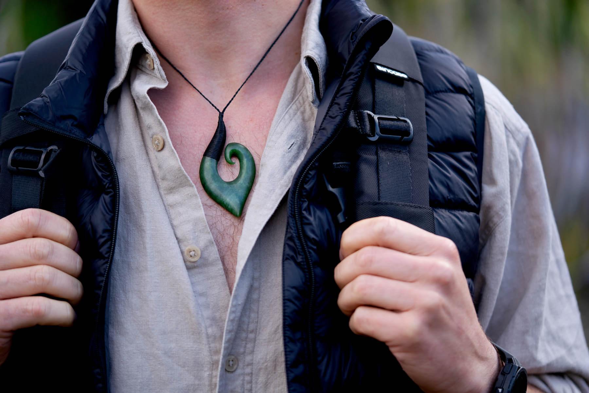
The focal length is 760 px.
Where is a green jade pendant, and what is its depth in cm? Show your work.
Location: (213, 179)
Edges: (219, 113), (235, 215)
Size in the image = √((235 − 219)² + (215 − 113)²) = 103 px
True size ≈ 7.7 cm
Depth = focal length × true size / size in the image = 760 × 7.7 / 103 = 56.8 cm
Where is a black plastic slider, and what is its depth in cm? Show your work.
Location: (381, 127)
Edges: (347, 119), (412, 133)
Size in the image = √((412 − 347)² + (133 − 119)²) = 66 px
True size ≈ 4.6 cm
Depth = focal length × true size / size in the image = 760 × 4.6 / 66 = 53.0 cm
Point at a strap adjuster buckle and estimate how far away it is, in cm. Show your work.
Location: (30, 161)
Edges: (6, 165), (58, 151)
Size in the image = √((58 − 6)² + (165 − 151)²) = 54 px
True size ≈ 3.7 cm
Depth = focal length × true size / size in the image = 760 × 3.7 / 54 = 52.1 cm
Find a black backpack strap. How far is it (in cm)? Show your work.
Location: (393, 138)
Edges: (393, 216), (395, 25)
Size in the image = √((395 − 393)² + (216 − 25)²) = 191 px
True size ≈ 13.3 cm
Depth = focal length × true size / size in the image = 760 × 13.3 / 191 = 52.9 cm
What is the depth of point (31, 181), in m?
0.511
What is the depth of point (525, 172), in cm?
59.5
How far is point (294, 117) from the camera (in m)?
0.564
